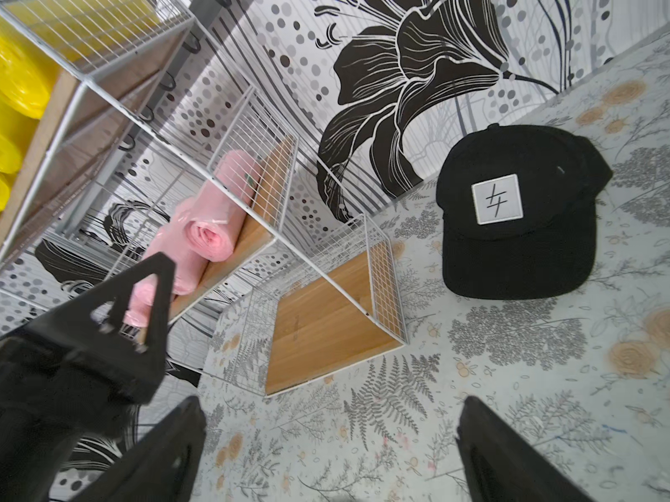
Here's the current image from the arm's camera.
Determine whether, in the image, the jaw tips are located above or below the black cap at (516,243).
The jaw tips appear below the black cap at (516,243) in the image.
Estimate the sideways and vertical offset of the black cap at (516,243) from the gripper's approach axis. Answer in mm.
Move the gripper 221 millimeters right and 56 millimeters down.
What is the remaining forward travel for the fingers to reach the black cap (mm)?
It's 247 millimeters.
